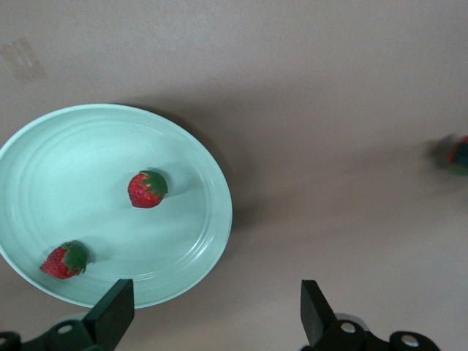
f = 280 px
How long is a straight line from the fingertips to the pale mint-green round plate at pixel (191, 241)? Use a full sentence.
The Euclidean distance from the gripper fingertips to the pale mint-green round plate at pixel (191, 241) is 4.8 inches.

